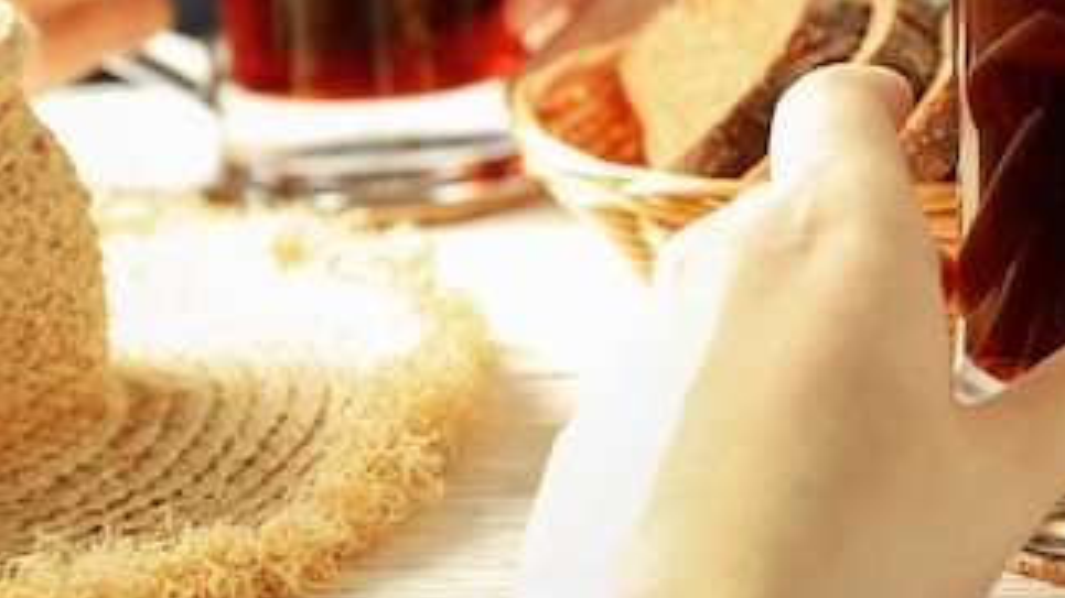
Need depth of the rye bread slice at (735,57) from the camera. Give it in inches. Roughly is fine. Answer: The rye bread slice at (735,57) is at a depth of 39 in.
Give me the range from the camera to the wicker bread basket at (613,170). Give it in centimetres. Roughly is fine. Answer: The distance from the camera to the wicker bread basket at (613,170) is 93 cm.
